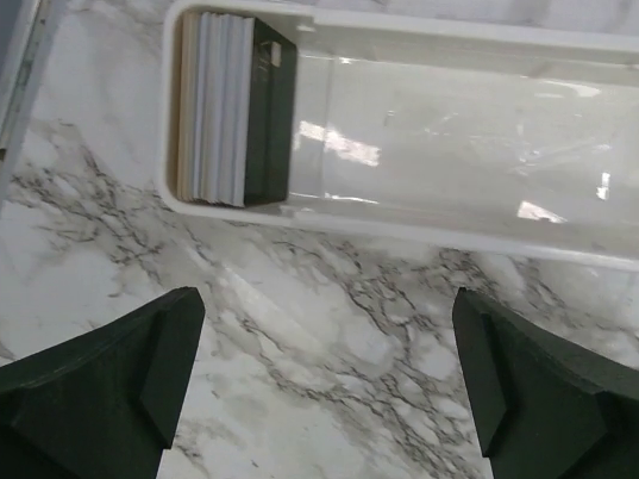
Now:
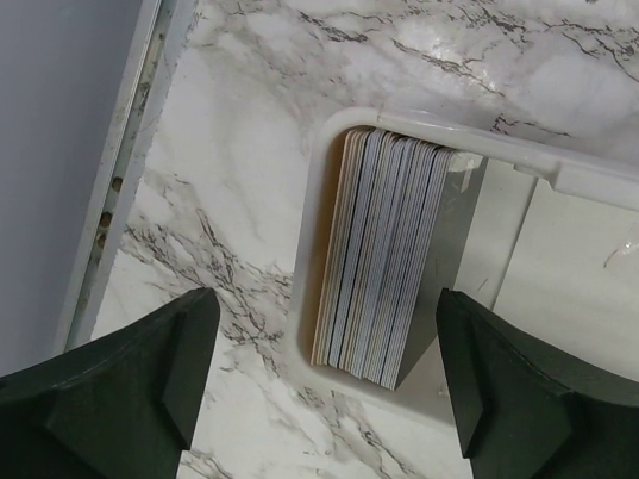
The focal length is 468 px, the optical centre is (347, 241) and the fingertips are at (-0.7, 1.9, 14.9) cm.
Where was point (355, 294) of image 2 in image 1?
[204, 136]
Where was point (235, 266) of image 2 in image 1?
[117, 191]
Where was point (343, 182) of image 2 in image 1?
[186, 56]
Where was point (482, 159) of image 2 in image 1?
[287, 40]
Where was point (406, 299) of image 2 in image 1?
[241, 135]
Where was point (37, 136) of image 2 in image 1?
out of view
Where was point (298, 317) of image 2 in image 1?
[164, 161]
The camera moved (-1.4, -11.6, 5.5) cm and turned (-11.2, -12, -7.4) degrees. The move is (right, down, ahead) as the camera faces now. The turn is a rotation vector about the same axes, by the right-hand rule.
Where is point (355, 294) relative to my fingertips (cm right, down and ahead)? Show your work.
In image 1: (204, 136)
Lens distortion: small
Corrected for the turn = (204, 136) rotated by (11.2, 12, 7.4) degrees = (321, 28)
Parallax in y = 28 − 294 = -266 px
Pixels from centre = 28 − 241 = -213 px
Depth = (focal length × move down − pixels from centre × move ahead) ÷ parallax = (468 × (-11.6) − (-213) × 5.5) ÷ (-266) = (-5428.8 − (-1171.5)) ÷ (-266) = -4257.3 ÷ (-266) = 16.0 cm
Right of the camera = (x − centre x) × depth ÷ focal length = (355 − 347) × 16.0 ÷ 468 = 0.3 cm
Down from the camera = (y − centre y) × depth ÷ focal length = (294 − 241) × 16.0 ÷ 468 = 1.8 cm
From the fingertips = (right, down, depth) − fingertips = (0.3, 1.8, 16.0) − (-0.7, 1.9, 14.9) = (1.0, -0.1, 1.1) cm
Is that point where the fingertips would close? maybe
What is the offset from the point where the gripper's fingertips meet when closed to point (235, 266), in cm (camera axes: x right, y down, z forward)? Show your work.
In image 1: (117, 191)
Lens distortion: small
Corrected for the turn = (117, 191) rotated by (11.2, 12, 7.4) degrees = (235, 80)
Parallax in y = 80 − 266 = -186 px
Pixels from centre = 80 − 241 = -161 px
Depth = (focal length × move down − pixels from centre × move ahead) ÷ parallax = (468 × (-11.6) − (-161) × 5.5) ÷ (-186) = (-5428.8 − (-885.5)) ÷ (-186) = -4543.3 ÷ (-186) = 24.4 cm
Right of the camera = (x − centre x) × depth ÷ focal length = (235 − 347) × 24.4 ÷ 468 = -5.8 cm
Down from the camera = (y − centre y) × depth ÷ focal length = (266 − 241) × 24.4 ÷ 468 = 1.3 cm
From the fingertips = (right, down, depth) − fingertips = (-5.8, 1.3, 24.4) − (-0.7, 1.9, 14.9) = (-5.1, -0.6, 9.5) cm
Is that point where the fingertips would close? no
